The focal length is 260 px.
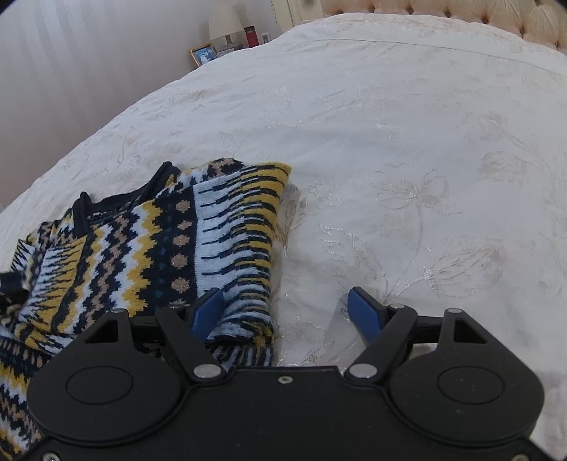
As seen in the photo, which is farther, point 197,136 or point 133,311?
point 197,136

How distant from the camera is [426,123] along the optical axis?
23.2 centimetres

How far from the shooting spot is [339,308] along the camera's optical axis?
5.02 inches

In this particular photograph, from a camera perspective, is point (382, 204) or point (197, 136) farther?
point (197, 136)

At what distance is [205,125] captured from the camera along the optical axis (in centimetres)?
33.5

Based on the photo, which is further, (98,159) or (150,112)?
(150,112)

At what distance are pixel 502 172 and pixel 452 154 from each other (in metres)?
0.050

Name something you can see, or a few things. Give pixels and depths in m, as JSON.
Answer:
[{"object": "cream embroidered bedspread", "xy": [408, 159], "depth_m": 0.198}]

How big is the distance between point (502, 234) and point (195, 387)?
182 millimetres

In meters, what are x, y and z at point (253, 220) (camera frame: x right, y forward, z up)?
(-0.022, 0.171, 0.008)

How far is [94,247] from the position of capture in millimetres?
201

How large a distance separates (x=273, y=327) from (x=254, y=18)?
165.5 centimetres

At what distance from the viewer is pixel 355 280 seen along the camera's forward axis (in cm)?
13.6

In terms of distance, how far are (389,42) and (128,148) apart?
663mm

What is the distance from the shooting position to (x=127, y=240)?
194 mm

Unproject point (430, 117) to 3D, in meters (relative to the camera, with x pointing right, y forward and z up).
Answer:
(0.159, 0.239, 0.127)

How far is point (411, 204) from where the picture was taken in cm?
16.5

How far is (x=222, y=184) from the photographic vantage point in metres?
0.203
